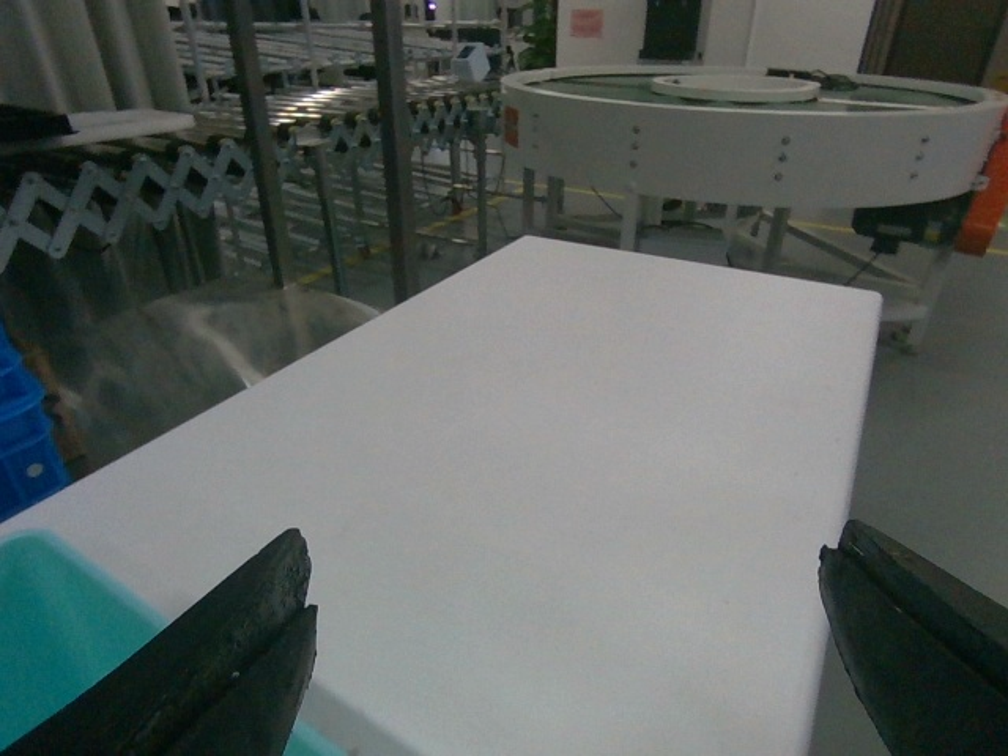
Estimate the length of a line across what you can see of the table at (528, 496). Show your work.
Real size ≈ 55.6 cm
Opposite edges: (57, 496), (849, 496)
Apparent size = 849 − 57 = 792 px
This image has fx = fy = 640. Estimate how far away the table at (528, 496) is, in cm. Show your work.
Distance from the camera = focal length × real size / apparent size = 640 × 55.6 / 792 = 44.9 cm
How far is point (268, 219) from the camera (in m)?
1.435
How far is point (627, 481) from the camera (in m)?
0.462
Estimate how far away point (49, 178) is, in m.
1.278
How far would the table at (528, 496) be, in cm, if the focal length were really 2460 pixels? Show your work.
Distance from the camera = focal length × real size / apparent size = 2460 × 55.6 / 792 = 172.7 cm
